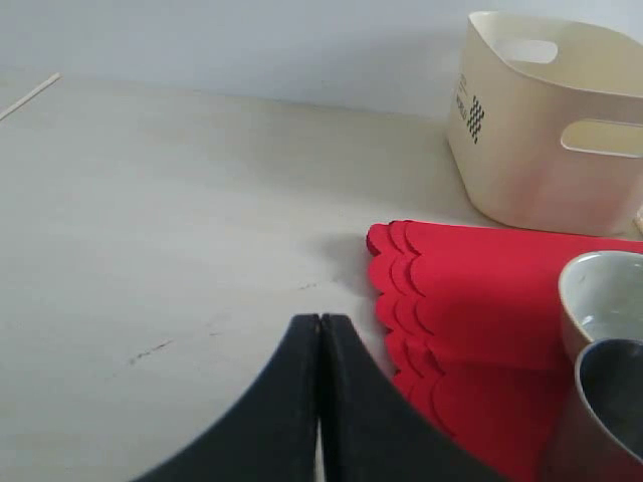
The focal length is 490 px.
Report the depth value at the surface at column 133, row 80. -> 66.9 centimeters
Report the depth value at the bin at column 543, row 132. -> 40.3 centimeters
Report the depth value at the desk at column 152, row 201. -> 45.4 centimeters
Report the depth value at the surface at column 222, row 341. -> 33.1 centimeters
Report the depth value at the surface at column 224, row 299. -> 36.2 centimeters
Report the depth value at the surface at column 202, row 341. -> 32.9 centimeters
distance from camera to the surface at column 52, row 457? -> 26.1 centimeters
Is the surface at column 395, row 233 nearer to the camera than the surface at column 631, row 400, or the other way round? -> the surface at column 631, row 400
